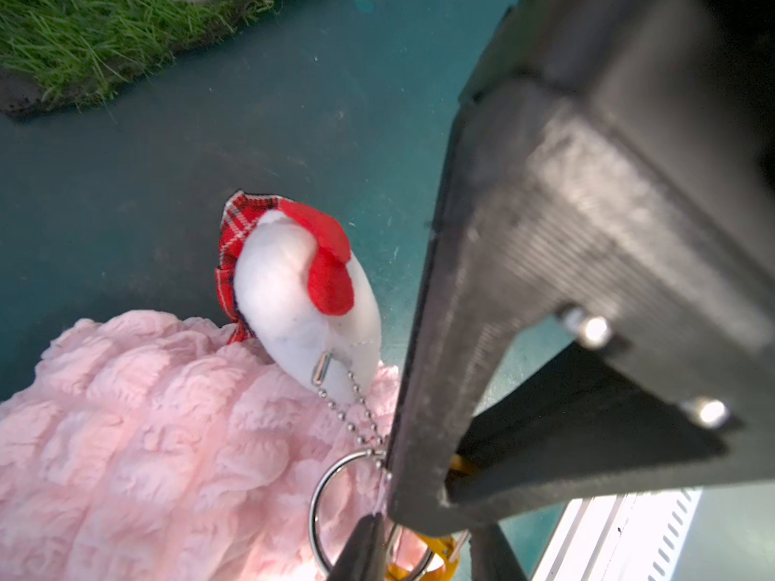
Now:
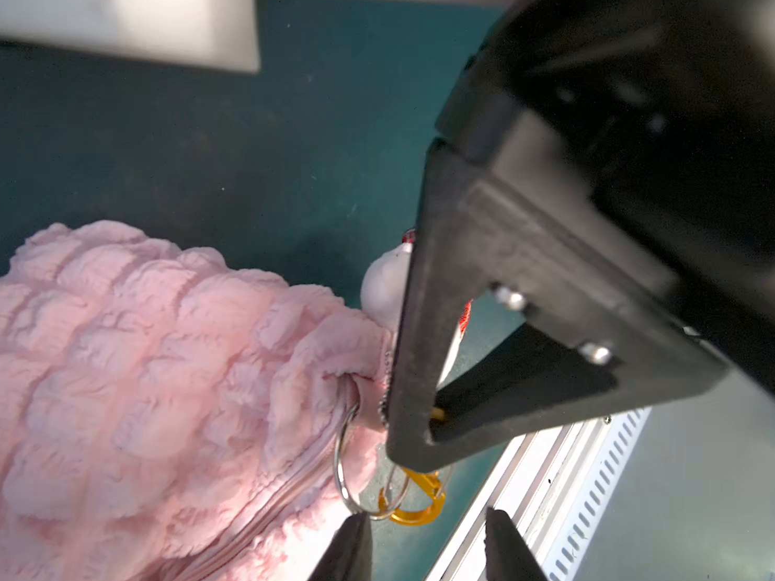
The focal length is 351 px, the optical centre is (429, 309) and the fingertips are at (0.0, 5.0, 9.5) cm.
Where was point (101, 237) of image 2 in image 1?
[132, 332]
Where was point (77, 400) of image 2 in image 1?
[123, 544]
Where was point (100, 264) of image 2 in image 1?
[134, 369]
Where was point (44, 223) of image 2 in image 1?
[70, 317]
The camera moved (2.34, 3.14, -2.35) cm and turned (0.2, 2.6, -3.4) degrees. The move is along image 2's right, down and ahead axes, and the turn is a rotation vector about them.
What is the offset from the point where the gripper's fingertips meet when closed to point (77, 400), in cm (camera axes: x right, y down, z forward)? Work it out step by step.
In image 1: (123, 544)
Lens distortion: small
With the camera's turn undone = (123, 544) rotated by (-0.2, -2.6, 3.4) degrees = (79, 536)
Shift in y = 536 - 400 = 136 px
Pixels from centre = 536 - 309 = 227 px
Depth = (focal length * move down - pixels from centre * move ahead) / shift = (351 * 3.14 - 227 * (-2.35)) / 136 = (1102.14 - (-533.45)) / 136 = 1635.59 / 136 = 12.0 cm
Right of the camera ≈ -12.1 cm
Down from the camera ≈ 2.9 cm
From the fingertips = (right, down, depth) - fingertips = (-12.1, 2.9, 12.0) - (0.0, 5.0, 9.5) = (-12.1, -2.1, 2.5) cm
Between the fingers? no
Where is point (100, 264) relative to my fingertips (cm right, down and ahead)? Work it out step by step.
In image 1: (134, 369)
Lens distortion: small
With the camera's turn undone = (134, 369) rotated by (-0.2, -2.6, 3.4) degrees = (102, 354)
Shift in y = 354 - 264 = 90 px
Pixels from centre = 354 - 309 = 45 px
Depth = (focal length * move down - pixels from centre * move ahead) / shift = (351 * 3.14 - 45 * (-2.35)) / 90 = (1102.14 - (-105.75)) / 90 = 1207.89 / 90 = 13.4 cm
Right of the camera = (x - centre x) * depth / focal length = (100 - 429) * 13.4 / 351 = -12.6 cm
Down from the camera = (y - centre y) * depth / focal length = (264 - 309) * 13.4 / 351 = -1.7 cm
From the fingertips = (right, down, depth) - fingertips = (-12.6, -1.7, 13.4) - (0.0, 5.0, 9.5) = (-12.6, -6.7, 3.9) cm
Between the fingers? no
